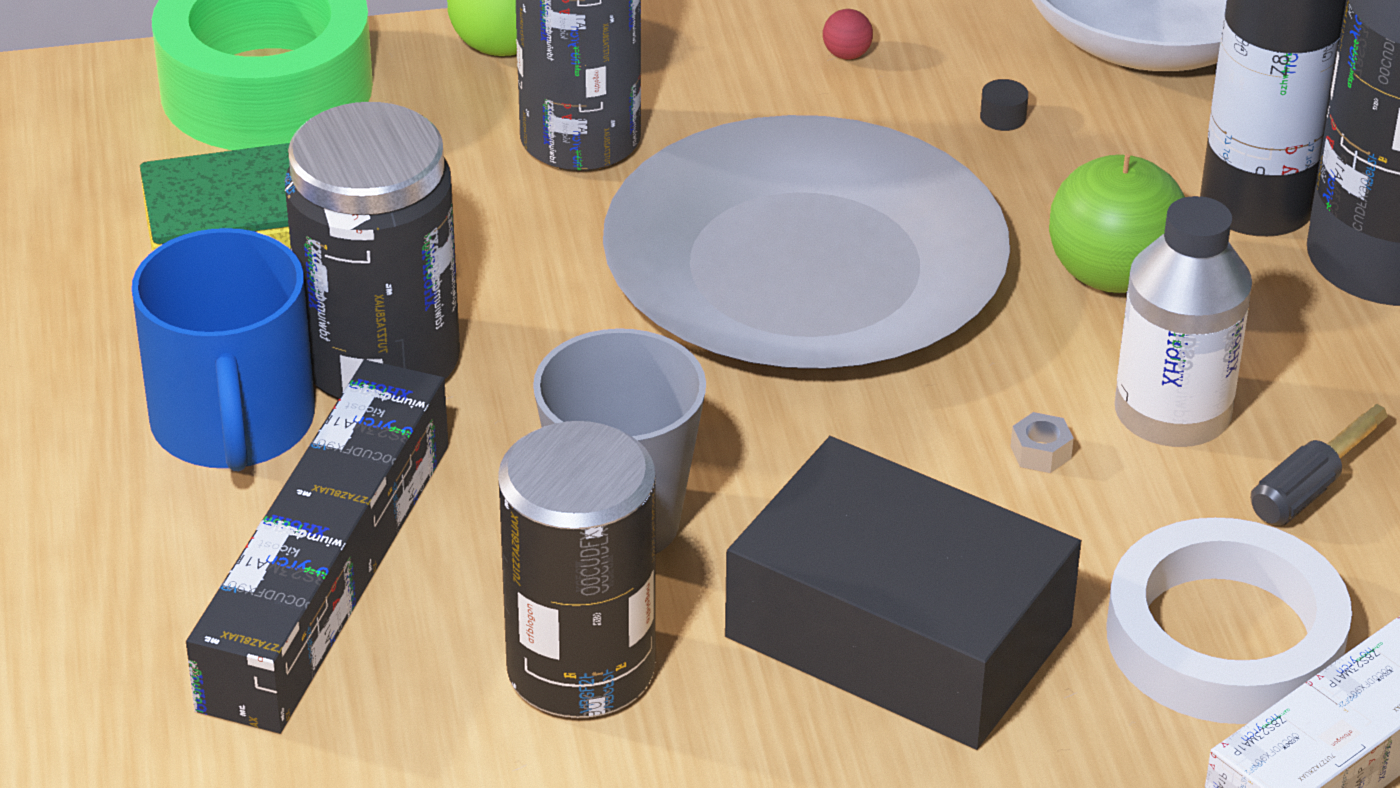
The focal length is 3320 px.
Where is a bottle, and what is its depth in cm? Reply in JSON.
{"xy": [1184, 329], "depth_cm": 154.4}
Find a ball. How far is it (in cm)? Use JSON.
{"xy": [847, 34], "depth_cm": 181.1}
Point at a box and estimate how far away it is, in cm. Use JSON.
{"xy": [318, 547], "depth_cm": 146.8}
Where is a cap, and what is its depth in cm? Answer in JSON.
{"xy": [1004, 104], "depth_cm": 177.2}
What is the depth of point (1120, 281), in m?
1.651
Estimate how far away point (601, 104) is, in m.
1.718
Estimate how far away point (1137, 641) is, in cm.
145.9
